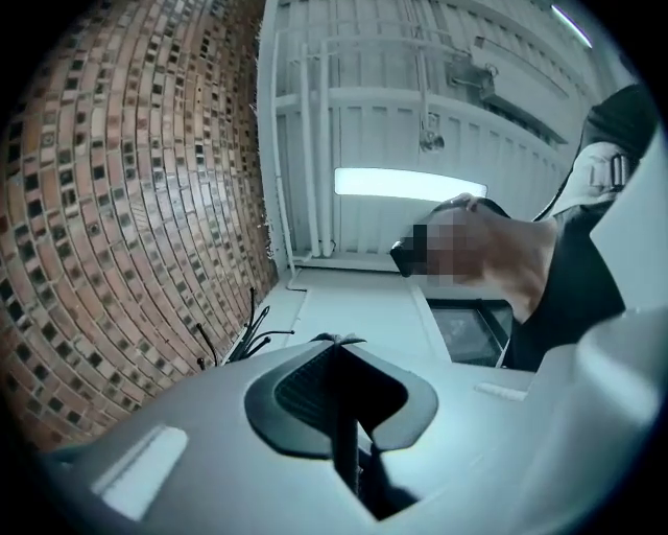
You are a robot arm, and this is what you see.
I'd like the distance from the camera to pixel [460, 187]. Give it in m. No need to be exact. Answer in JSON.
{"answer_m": 0.89}
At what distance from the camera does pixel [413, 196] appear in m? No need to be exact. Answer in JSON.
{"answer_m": 1.00}
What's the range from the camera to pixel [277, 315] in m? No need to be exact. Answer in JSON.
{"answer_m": 1.14}
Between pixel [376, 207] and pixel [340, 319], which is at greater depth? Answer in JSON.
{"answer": "pixel [376, 207]"}
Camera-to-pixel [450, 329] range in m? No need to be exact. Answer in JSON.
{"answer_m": 1.30}
